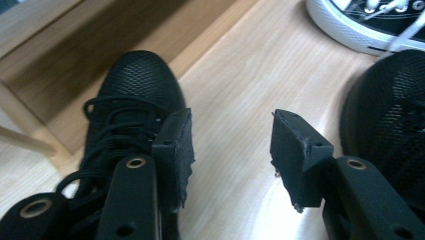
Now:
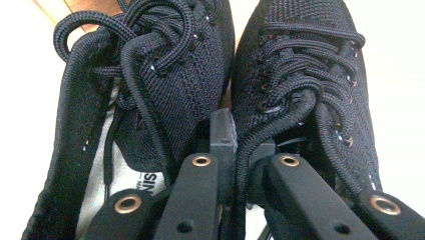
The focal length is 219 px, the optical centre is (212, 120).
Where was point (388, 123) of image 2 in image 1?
hidden
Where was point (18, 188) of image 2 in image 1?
out of view
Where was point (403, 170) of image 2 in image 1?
hidden
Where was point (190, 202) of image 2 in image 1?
on the gripper
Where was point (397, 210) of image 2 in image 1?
on the gripper
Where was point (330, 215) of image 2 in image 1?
on the gripper
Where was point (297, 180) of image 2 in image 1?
on the gripper
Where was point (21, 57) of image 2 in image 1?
out of view
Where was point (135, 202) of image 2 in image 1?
on the gripper
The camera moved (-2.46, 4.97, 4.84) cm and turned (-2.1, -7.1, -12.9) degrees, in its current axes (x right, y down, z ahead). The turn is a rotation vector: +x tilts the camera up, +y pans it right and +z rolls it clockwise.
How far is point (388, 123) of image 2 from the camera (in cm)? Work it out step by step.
Same point in image 1: hidden, so can't triangulate
Depth ≈ 17.7 cm
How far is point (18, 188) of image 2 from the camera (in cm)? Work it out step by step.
Same point in image 1: out of view, so can't triangulate
Depth ≈ 17.7 cm
